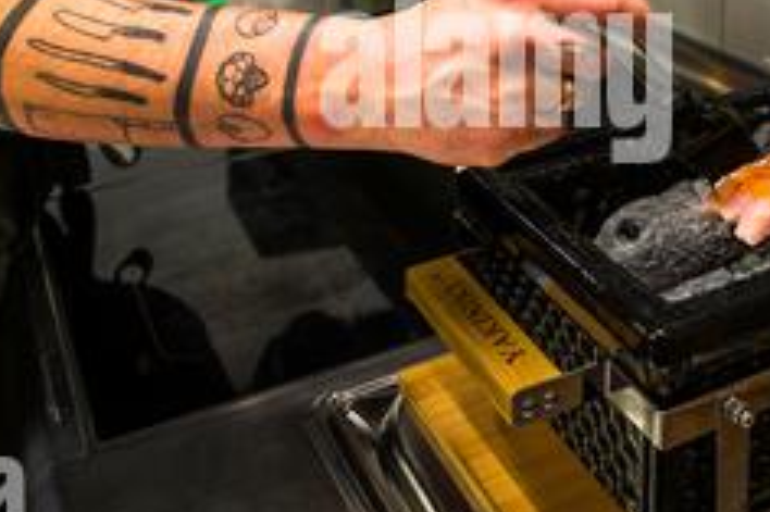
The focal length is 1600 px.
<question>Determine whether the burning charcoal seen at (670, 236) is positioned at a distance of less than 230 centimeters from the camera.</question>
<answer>Yes.</answer>
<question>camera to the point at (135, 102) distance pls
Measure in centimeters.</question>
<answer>90.4 centimeters.</answer>
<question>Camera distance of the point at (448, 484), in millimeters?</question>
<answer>1126 millimeters.</answer>
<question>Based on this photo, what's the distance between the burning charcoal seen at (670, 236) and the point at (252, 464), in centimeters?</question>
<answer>36.3 centimeters.</answer>
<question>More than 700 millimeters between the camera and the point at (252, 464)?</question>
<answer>Yes.</answer>
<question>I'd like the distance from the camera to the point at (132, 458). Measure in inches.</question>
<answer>46.2 inches.</answer>
